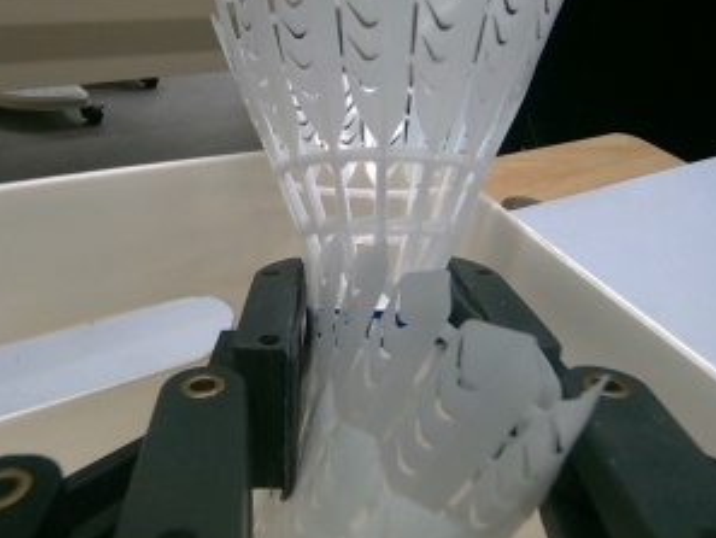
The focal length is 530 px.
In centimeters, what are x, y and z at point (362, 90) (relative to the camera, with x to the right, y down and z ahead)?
(0.1, -3.0, 8.8)

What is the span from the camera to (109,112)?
1663 mm

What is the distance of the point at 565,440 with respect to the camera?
6.5 cm

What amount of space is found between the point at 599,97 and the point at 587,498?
62.45 inches

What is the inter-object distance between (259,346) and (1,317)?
0.066 m

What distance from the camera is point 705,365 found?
86mm

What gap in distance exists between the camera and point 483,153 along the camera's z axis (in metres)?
0.095

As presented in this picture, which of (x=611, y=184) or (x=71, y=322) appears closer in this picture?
(x=71, y=322)

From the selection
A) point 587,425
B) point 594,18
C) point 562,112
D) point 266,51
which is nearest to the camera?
point 587,425

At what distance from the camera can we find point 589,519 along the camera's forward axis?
63 mm

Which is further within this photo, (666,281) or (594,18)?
(594,18)

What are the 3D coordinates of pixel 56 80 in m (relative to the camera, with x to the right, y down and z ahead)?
(-0.665, -0.416, 1.102)

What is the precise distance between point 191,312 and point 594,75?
1471 millimetres

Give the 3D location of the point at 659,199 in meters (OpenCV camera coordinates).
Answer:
(0.253, -0.059, 0.462)

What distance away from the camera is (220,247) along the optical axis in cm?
12.2

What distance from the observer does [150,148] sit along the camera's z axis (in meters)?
1.538

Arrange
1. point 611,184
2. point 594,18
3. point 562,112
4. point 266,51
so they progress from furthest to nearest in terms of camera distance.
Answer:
point 562,112
point 594,18
point 611,184
point 266,51

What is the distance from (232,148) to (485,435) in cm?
165.9

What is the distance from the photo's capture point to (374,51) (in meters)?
0.085

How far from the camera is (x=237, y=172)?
10.6 centimetres

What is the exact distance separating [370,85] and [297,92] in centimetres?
1.2

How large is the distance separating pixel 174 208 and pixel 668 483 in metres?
0.097

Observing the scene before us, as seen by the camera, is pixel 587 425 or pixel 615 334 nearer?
pixel 587 425
